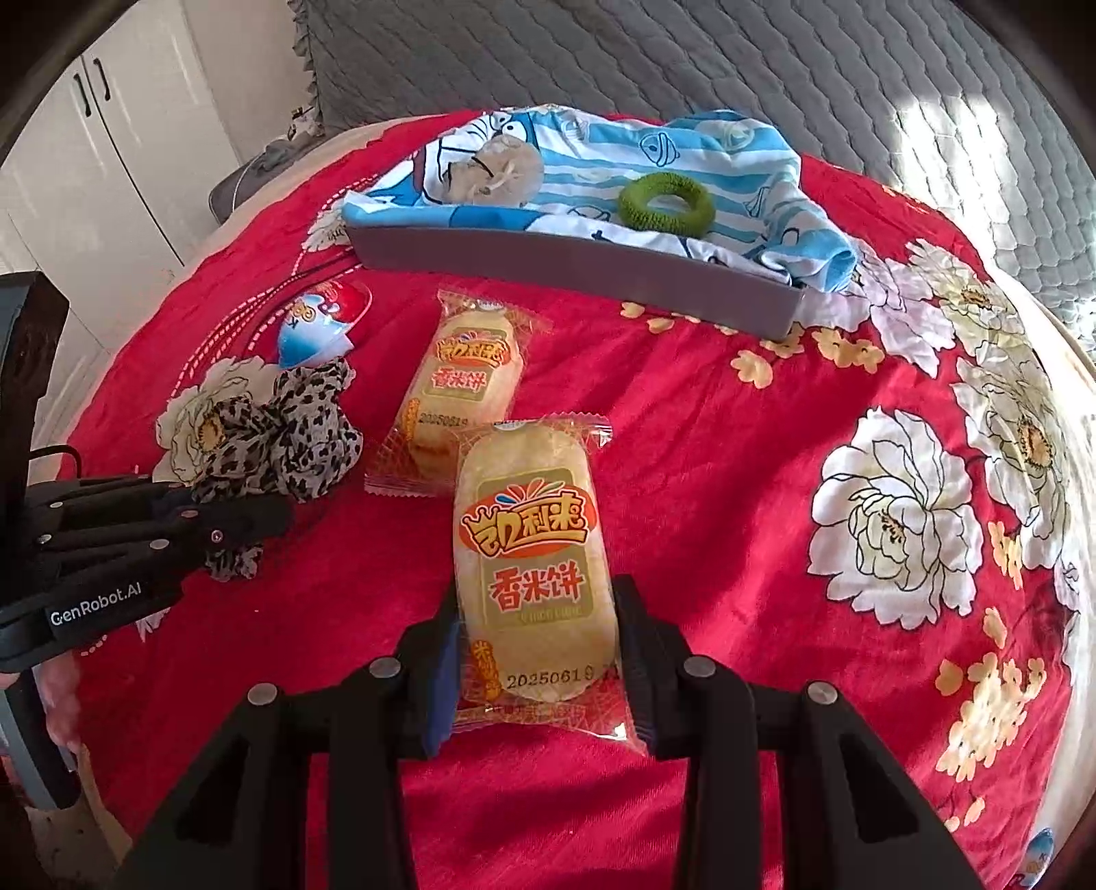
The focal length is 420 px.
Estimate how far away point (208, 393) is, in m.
0.223
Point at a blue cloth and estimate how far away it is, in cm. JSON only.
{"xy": [744, 161], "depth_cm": 25.0}
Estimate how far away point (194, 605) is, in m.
0.153
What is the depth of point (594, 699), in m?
0.092
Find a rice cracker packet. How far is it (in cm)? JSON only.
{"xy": [534, 591], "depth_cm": 10.0}
